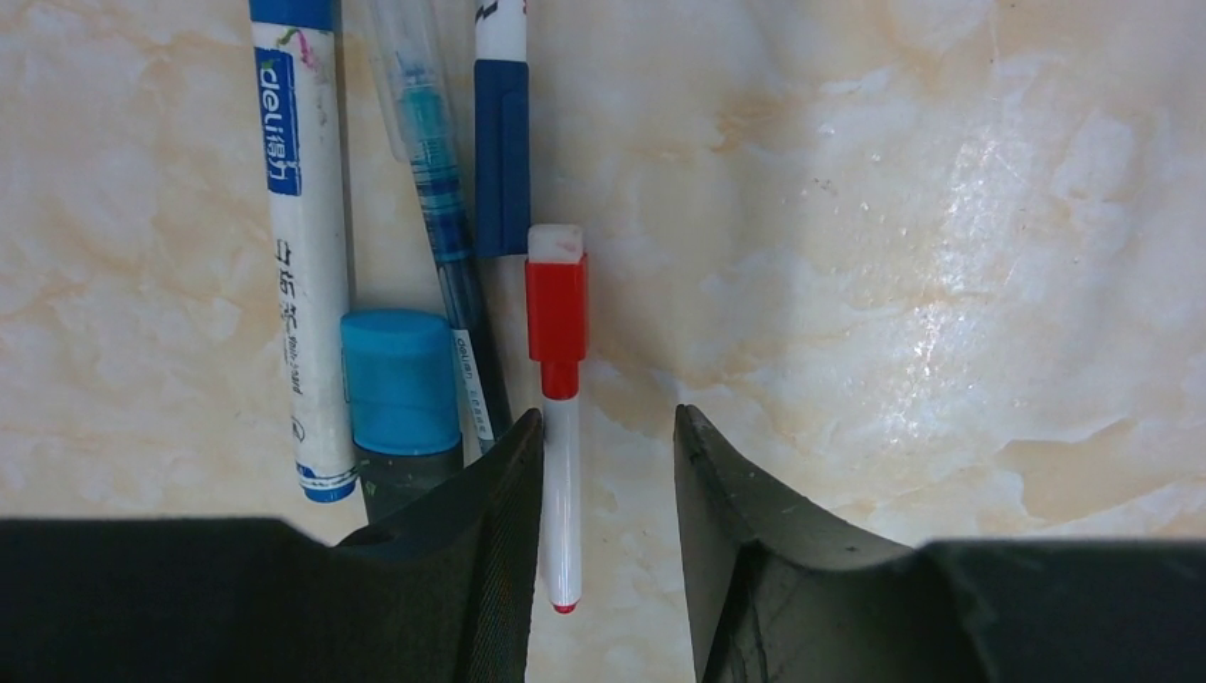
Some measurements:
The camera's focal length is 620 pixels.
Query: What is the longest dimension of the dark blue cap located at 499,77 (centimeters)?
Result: Around 3.9 centimeters, longest side.
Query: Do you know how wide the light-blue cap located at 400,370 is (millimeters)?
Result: Roughly 26 millimeters.
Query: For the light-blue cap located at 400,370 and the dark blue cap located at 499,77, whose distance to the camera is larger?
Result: The light-blue cap is the farther one.
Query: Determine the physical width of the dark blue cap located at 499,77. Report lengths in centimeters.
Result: I'd put it at 1.1 centimeters.
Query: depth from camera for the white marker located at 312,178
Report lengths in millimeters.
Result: I'd estimate 128 millimeters.
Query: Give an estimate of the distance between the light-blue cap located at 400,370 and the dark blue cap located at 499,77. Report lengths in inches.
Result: Approximately 2.7 inches.
